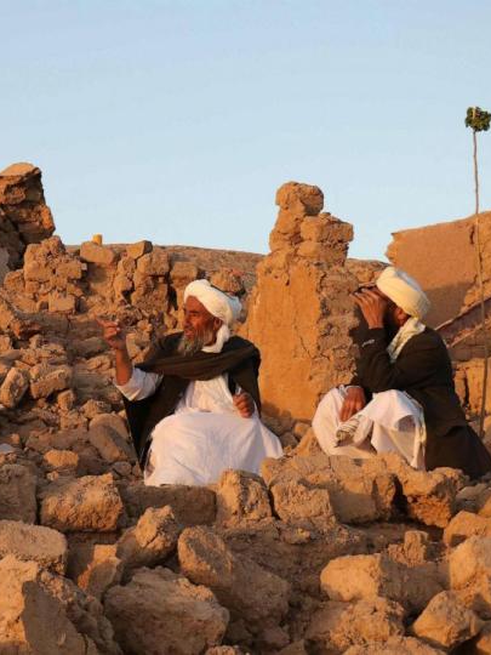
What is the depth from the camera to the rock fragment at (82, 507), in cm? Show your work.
Edges: (39, 503), (124, 503)
True size across the view ≈ 26.4 cm
Size in the image = 124 - 39 = 85 px
Focal length ≈ 1420 px
Depth = focal length × true size / size in the image = 1420 × 26.4 / 85 = 441.0 cm
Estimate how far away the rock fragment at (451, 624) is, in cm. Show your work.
Edges: (460, 596), (425, 641)
True size across the view ≈ 15.1 cm
Size in the image = √((460 - 425)² + (641 - 596)²) = 57 px
Depth = focal length × true size / size in the image = 1420 × 15.1 / 57 = 376.2 cm
